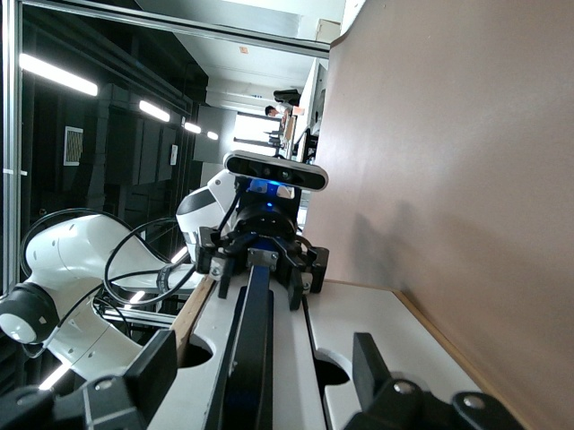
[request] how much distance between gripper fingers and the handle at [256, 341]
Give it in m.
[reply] 0.006 m
